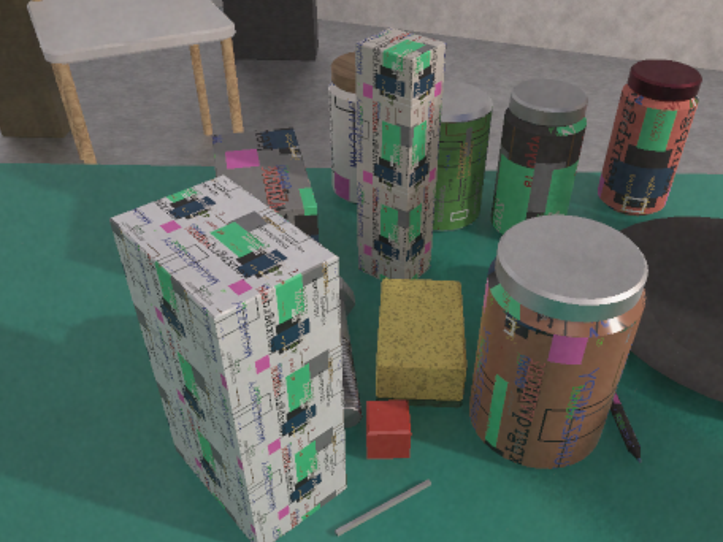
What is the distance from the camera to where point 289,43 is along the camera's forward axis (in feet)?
8.85

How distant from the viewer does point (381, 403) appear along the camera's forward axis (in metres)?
0.41

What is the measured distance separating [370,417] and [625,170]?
0.34 metres

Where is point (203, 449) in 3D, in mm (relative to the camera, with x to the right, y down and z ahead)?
(-83, 94, 363)

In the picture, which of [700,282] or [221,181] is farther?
[700,282]

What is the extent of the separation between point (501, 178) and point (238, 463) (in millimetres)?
341

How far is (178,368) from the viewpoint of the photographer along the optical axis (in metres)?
0.33

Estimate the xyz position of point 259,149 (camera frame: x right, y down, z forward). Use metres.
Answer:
(-0.080, -0.095, 0.547)

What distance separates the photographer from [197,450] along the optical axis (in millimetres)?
375

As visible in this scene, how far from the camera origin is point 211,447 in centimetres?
34.8

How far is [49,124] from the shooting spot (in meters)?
2.20

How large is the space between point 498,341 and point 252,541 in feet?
0.56

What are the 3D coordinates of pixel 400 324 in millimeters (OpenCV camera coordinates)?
(26, 35, 450)

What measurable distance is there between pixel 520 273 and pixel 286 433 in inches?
5.47

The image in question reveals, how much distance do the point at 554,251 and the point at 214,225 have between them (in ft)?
0.56

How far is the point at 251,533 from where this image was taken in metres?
0.36

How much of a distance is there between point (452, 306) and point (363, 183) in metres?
0.11

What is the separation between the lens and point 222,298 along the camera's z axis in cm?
27.0

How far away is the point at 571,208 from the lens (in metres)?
0.63
